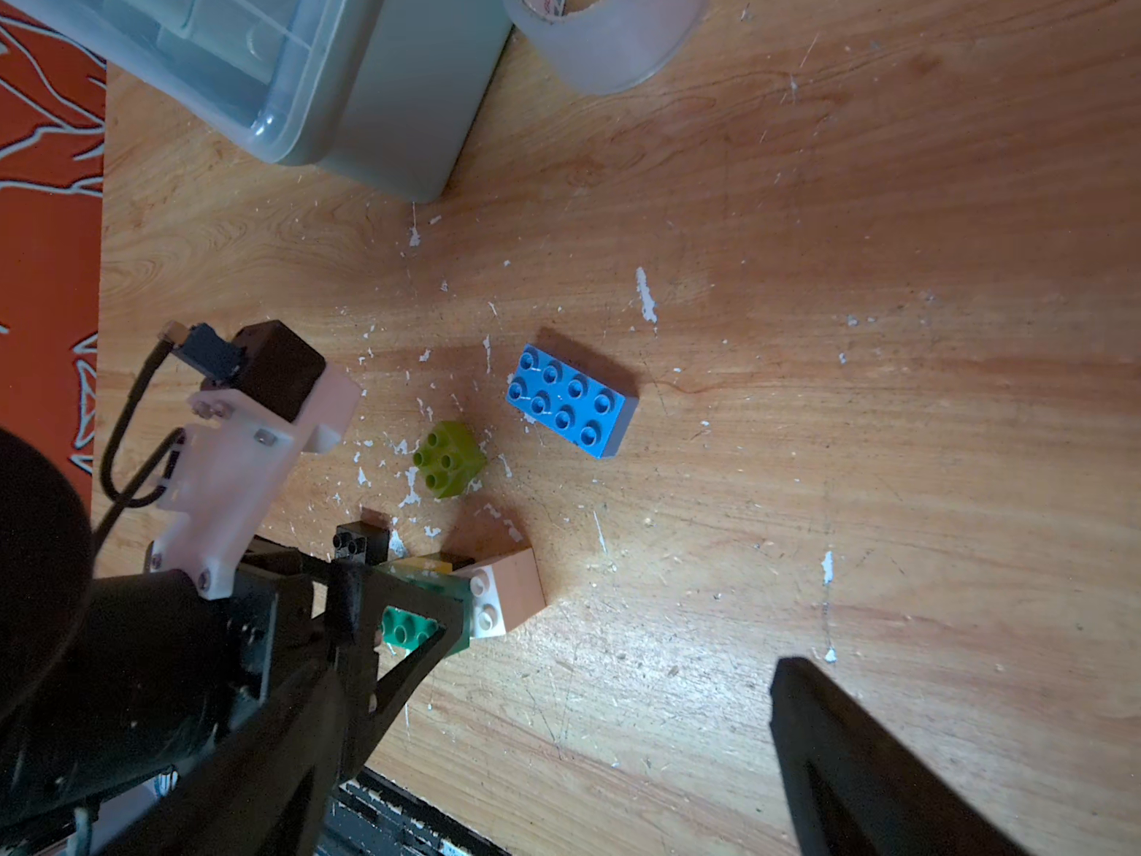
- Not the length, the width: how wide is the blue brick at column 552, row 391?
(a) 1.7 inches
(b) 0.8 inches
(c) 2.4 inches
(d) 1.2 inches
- (d)
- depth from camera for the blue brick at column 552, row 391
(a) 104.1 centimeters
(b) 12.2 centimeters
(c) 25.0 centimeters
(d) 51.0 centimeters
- (c)
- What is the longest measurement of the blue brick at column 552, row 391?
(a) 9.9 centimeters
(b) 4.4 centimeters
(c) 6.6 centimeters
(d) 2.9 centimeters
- (c)
